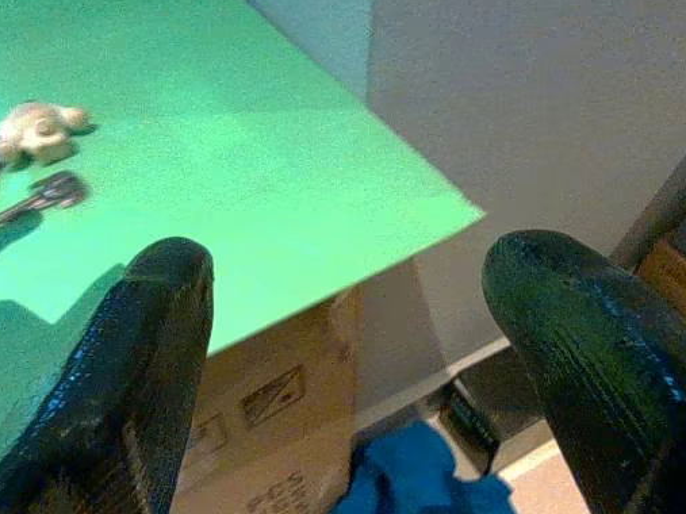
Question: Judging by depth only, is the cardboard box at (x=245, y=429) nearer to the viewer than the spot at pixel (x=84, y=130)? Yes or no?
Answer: no

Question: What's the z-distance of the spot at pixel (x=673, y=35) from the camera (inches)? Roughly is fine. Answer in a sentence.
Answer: Measured from the camera, the spot at pixel (x=673, y=35) is 17 inches away.

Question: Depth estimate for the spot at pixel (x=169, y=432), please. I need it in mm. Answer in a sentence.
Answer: Relative to the camera, the spot at pixel (x=169, y=432) sits at a depth of 74 millimeters.

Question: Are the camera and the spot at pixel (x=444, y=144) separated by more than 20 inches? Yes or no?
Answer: no

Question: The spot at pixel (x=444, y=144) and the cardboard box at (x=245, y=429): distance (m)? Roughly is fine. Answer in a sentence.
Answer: The actual distance between the spot at pixel (x=444, y=144) and the cardboard box at (x=245, y=429) is close to 0.24 meters.

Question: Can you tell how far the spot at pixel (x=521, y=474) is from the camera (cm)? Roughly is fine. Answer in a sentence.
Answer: In camera coordinates, the spot at pixel (x=521, y=474) has a depth of 74 centimeters.

